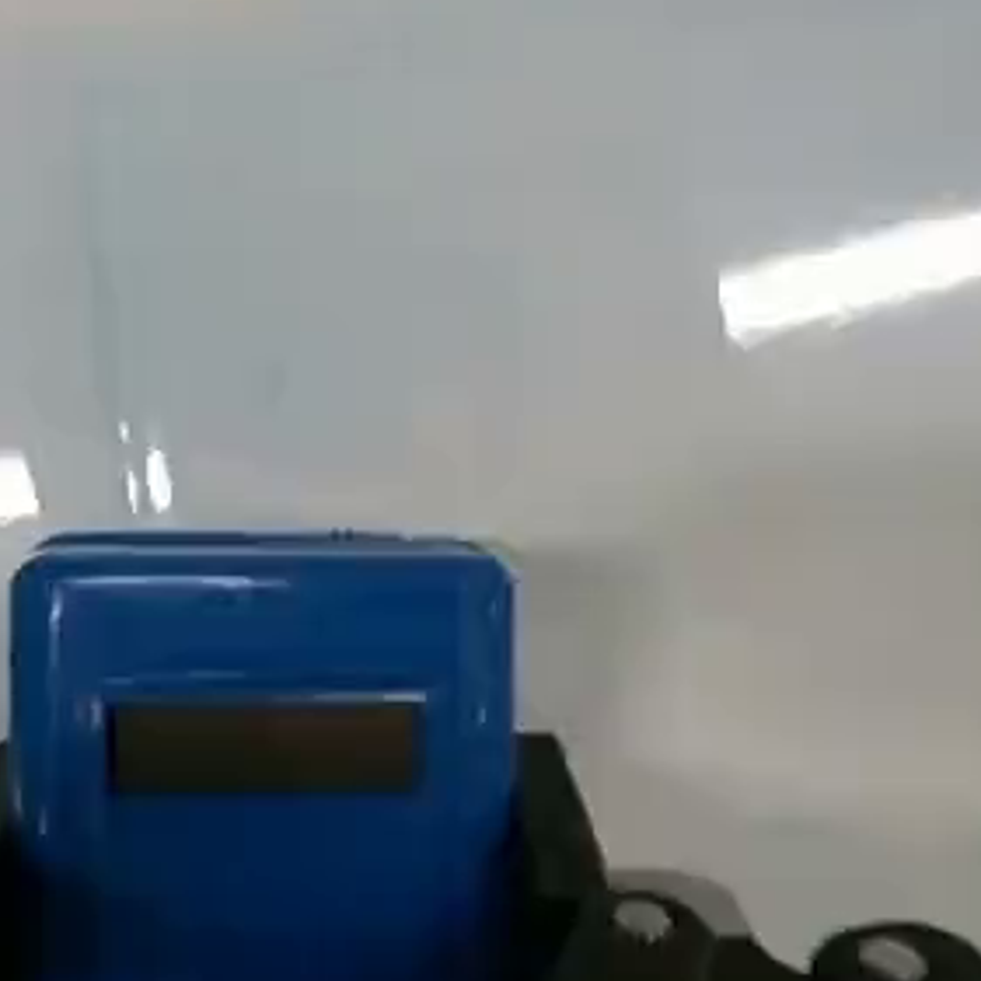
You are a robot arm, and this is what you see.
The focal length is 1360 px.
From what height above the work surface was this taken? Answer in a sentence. The camera is at 17.0 centimetres.
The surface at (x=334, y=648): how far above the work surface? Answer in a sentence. Its height is 4.0 centimetres.
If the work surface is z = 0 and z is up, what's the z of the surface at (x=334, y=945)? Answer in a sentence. It's 3.7 centimetres up.
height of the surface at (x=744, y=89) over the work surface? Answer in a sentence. It's 0.0 centimetres up.
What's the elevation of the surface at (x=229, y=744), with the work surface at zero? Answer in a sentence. It's 4.1 centimetres up.
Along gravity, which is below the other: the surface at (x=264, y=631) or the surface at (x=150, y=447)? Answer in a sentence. It's the surface at (x=150, y=447).
